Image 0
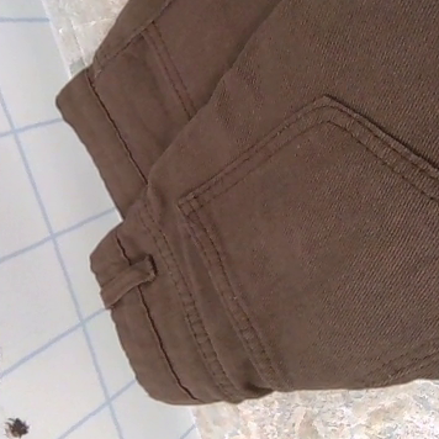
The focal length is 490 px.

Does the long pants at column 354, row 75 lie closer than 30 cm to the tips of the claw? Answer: yes
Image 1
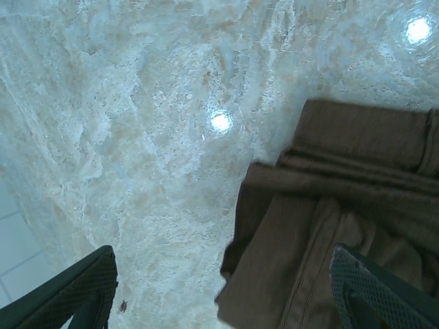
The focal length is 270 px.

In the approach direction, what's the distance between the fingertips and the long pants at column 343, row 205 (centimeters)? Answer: Depth-wise, along the approach, the long pants at column 343, row 205 lies in front of the fingers by 9.4 cm.
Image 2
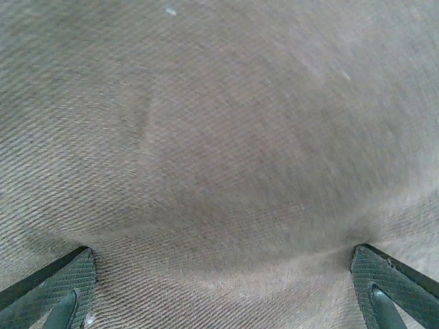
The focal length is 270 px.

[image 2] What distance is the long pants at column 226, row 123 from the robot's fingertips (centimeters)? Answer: From the fingertips, the distance to the long pants at column 226, row 123 comes to 4.8 cm.
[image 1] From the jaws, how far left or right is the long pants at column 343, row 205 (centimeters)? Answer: Measured sideways from the fingers, the position of the long pants at column 343, row 205 is 9.0 cm to the right.
